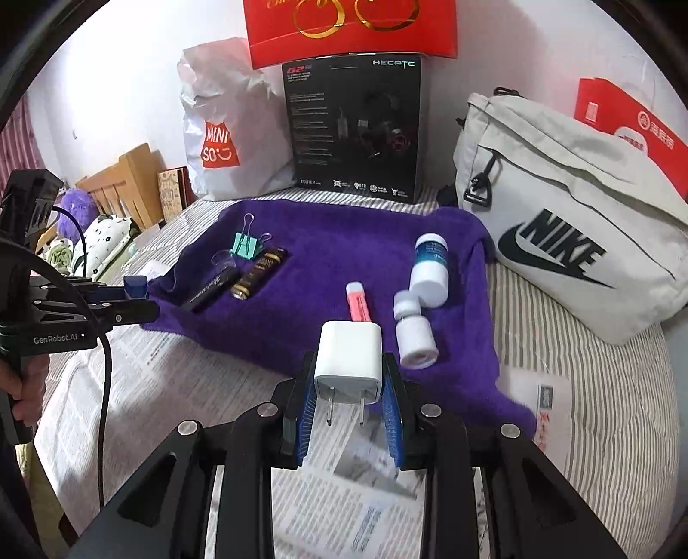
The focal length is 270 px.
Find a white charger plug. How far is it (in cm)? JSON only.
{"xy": [349, 350], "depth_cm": 10.5}
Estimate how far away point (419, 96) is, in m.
0.267
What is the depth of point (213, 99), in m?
0.268
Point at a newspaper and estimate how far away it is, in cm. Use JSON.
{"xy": [347, 503], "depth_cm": 13.4}
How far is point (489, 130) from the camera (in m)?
0.226
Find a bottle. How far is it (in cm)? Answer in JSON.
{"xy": [428, 286], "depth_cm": 22.2}
